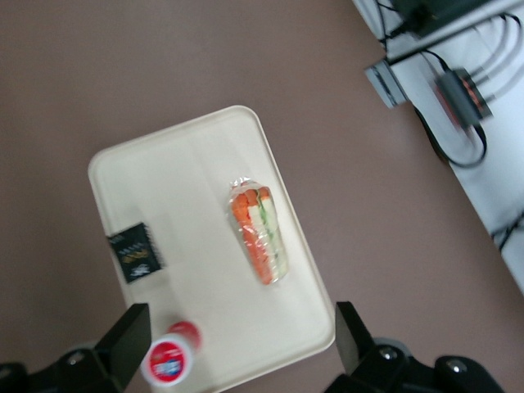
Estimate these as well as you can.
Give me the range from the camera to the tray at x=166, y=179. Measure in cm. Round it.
47 cm.

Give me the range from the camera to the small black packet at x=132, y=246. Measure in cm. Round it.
43 cm.

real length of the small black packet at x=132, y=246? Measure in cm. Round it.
7 cm.

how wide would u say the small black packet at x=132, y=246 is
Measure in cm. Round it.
5 cm.

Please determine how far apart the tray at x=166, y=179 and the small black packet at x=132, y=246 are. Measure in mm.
108 mm.

